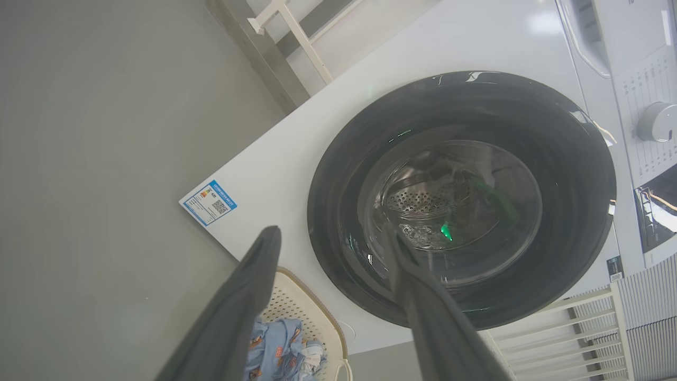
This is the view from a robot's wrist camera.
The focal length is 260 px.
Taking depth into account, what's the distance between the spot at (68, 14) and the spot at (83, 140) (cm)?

30.9

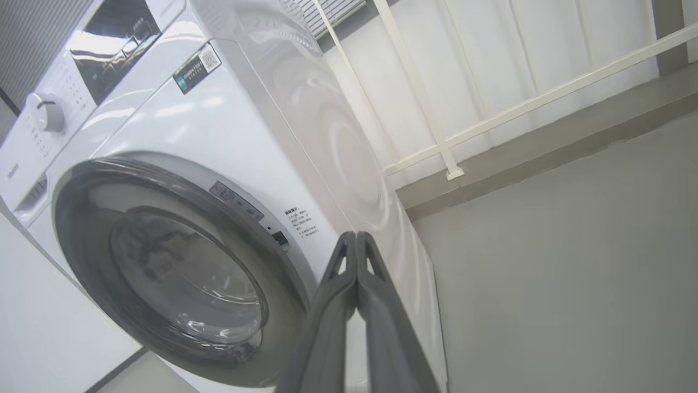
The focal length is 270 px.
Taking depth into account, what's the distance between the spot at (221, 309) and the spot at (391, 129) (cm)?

87.4

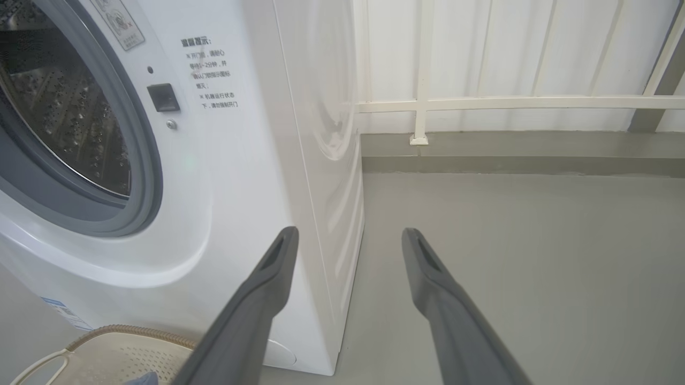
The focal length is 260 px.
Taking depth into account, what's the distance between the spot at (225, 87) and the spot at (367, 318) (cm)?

47.6

